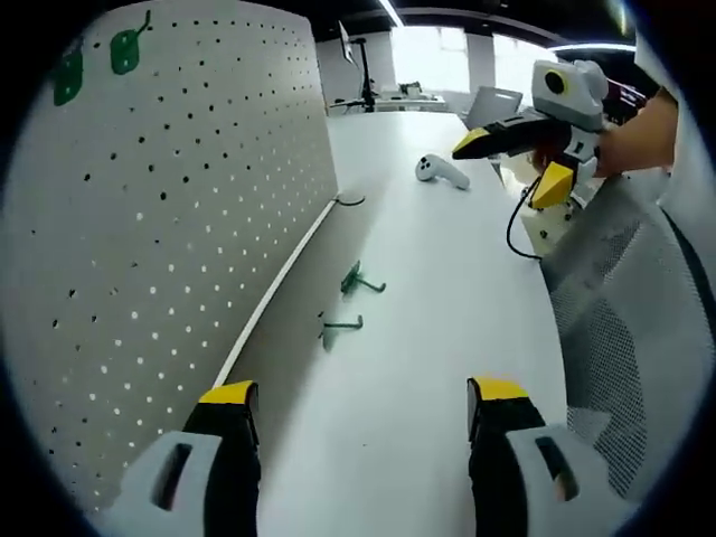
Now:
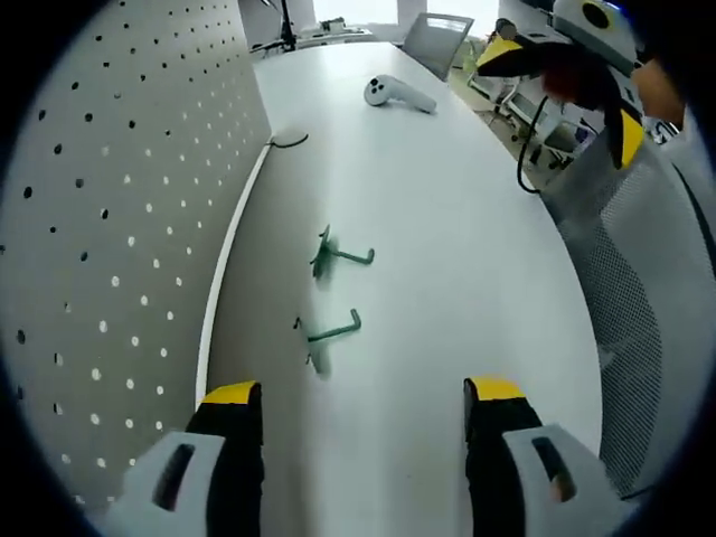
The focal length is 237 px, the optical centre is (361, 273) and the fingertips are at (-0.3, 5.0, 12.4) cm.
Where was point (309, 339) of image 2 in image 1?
[325, 325]
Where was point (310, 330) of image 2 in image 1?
[327, 320]
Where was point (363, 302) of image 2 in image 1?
[368, 313]
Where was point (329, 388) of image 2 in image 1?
[328, 358]
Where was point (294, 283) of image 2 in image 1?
[326, 292]
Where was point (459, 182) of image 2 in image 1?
[467, 247]
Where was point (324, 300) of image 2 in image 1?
[344, 307]
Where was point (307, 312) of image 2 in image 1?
[329, 311]
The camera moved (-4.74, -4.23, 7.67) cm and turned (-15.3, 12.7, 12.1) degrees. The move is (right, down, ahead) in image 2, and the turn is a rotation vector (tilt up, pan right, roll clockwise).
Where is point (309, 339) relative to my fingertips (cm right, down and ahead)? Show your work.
In image 1: (325, 325)
Lens distortion: small
Without the rotation = (325, 325) rotated by (15.3, -12.7, -12.1) degrees = (276, 274)
Disparity in y = 274 - 339 = -65 px
Pixels from centre = 274 - 273 = 1 px
Depth = (focal length * move down - pixels from centre * move ahead) / disparity = (237 * (-4.23) - 1 * 7.67) / (-65) = (-1002.51 - 7.67) / (-65) = -1010.18 / (-65) = 15.5 cm
Right of the camera ≈ -3.5 cm
Down from the camera ≈ 4.5 cm
From the fingertips = (right, down, depth) - fingertips = (-3.5, 4.5, 15.5) - (-0.3, 5.0, 12.4) = (-3.2, -0.5, 3.1) cm
Between the fingers? no
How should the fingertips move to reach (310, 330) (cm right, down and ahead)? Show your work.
In image 1: (327, 320)
Lens distortion: small
Without the rotation = (327, 320) rotated by (15.3, -12.7, -12.1) degrees = (277, 269)
Disparity in y = 269 - 330 = -61 px
Pixels from centre = 269 - 273 = -4 px
Depth = (focal length * move down - pixels from centre * move ahead) / disparity = (237 * (-4.23) - (-4) * 7.67) / (-61) = (-1002.51 - (-30.68)) / (-61) = -971.83 / (-61) = 15.9 cm
Right of the camera ≈ -3.5 cm
Down from the camera ≈ 4.0 cm
From the fingertips = (right, down, depth) - fingertips = (-3.5, 4.0, 15.9) - (-0.3, 5.0, 12.4) = (-3.2, -1.0, 3.5) cm
Between the fingers? no
